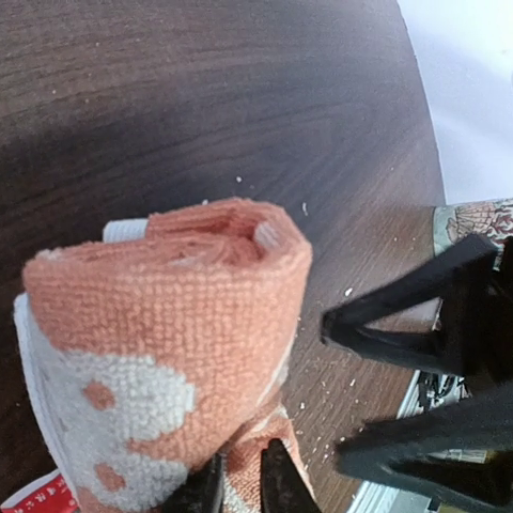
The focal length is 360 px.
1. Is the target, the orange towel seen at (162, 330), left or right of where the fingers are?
Left
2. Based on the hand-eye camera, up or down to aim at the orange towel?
Up
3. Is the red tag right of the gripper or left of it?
Left
